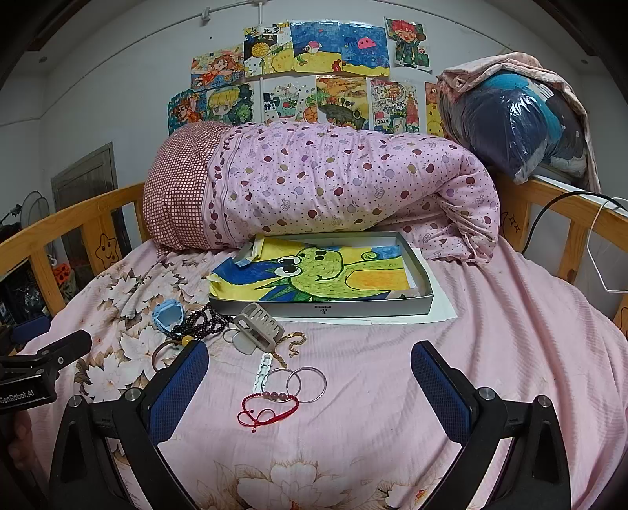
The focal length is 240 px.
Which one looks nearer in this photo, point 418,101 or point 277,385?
point 277,385

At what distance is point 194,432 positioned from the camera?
18.1cm

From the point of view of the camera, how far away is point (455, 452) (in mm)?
142

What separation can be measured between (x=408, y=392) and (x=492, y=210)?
1.425 ft

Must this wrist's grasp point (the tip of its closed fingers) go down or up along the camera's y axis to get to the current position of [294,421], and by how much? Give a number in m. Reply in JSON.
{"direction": "down", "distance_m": 0.108}

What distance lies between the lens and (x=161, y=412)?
0.200ft

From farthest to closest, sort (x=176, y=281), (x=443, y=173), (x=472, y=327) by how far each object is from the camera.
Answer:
(x=176, y=281), (x=443, y=173), (x=472, y=327)

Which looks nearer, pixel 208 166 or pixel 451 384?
pixel 451 384

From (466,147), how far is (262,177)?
0.588 meters

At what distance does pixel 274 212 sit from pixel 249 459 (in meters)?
0.425

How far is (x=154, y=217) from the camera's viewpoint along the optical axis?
0.529 m

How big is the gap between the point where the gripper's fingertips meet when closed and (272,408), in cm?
14.0

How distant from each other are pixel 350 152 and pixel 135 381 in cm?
57.6

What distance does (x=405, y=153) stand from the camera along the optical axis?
41.8 centimetres

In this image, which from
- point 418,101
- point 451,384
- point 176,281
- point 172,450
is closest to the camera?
point 451,384

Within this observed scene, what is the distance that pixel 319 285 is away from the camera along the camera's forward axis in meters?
0.424

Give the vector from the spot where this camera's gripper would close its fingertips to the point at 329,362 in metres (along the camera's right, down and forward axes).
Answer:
(0.022, 0.069, 0.142)

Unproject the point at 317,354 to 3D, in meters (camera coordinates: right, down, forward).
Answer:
(0.009, 0.100, 0.285)

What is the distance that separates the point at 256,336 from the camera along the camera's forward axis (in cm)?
30.7

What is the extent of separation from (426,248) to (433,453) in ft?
1.451

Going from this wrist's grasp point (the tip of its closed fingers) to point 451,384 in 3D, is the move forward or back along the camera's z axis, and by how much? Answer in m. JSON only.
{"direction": "back", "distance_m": 0.059}

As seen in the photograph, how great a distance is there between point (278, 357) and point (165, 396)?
0.747 feet

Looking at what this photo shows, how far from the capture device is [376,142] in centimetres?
48.8

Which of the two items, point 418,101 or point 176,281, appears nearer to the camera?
point 176,281

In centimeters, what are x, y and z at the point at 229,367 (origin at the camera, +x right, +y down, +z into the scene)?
(-9.8, 11.4, 26.7)

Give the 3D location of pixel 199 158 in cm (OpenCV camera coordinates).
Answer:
(-28.3, -29.3, 52.0)

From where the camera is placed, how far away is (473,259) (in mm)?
423
